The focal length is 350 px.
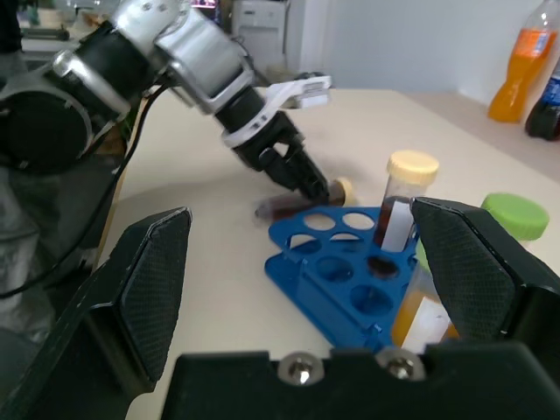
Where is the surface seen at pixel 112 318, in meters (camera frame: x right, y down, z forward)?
(-0.029, 0.019, 0.061)

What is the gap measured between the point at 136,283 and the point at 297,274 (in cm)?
23.6

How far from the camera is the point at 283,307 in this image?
0.27 meters

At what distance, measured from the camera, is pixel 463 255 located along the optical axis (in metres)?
0.08

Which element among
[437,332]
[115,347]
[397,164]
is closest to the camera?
[115,347]

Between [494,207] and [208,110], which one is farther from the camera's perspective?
[208,110]

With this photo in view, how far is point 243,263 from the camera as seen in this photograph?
11.98 inches

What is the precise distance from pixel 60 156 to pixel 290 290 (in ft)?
0.68

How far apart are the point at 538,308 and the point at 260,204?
0.33 m

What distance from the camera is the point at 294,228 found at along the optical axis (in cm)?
29.0

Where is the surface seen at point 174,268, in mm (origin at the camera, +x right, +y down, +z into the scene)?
(-25, 15, 87)

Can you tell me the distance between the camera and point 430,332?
0.599 ft

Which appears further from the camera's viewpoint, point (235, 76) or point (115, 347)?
point (235, 76)

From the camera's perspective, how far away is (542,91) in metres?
0.66

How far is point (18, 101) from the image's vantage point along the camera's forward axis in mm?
240

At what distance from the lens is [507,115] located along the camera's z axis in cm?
69.0

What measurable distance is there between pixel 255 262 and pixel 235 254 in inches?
0.82

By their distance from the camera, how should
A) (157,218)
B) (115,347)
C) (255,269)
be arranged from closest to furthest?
(115,347) < (157,218) < (255,269)

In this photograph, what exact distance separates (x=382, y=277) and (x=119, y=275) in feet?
0.70

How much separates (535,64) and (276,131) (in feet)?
1.98

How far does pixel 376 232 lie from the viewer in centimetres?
27.5

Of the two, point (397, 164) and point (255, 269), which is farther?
point (255, 269)

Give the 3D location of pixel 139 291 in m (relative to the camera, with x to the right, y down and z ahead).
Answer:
(-0.026, 0.016, 0.067)
